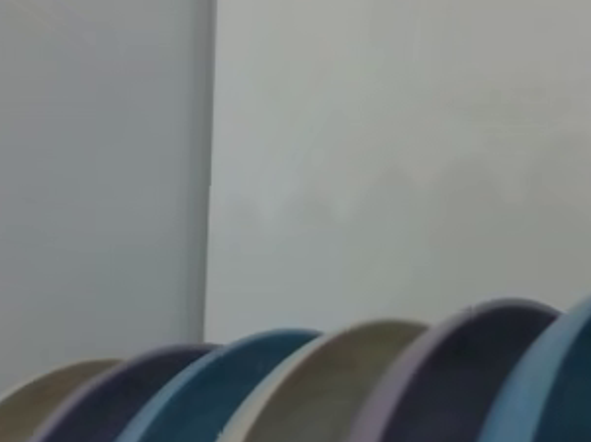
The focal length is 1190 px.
What's the camera's distance to the point at column 441, row 163?
A. 99.2 cm B. 48.7 cm C. 23.9 cm D. 202.0 cm
-> B
Please report the distance between the lens and the point at column 280, row 188.
A. 115.5 cm B. 251.0 cm C. 53.2 cm
-> C
Distance of the point at column 104, row 26 relative to the point at column 280, row 188?
A. 32.4 cm B. 6.2 cm C. 18.7 cm D. 10.8 cm
-> D
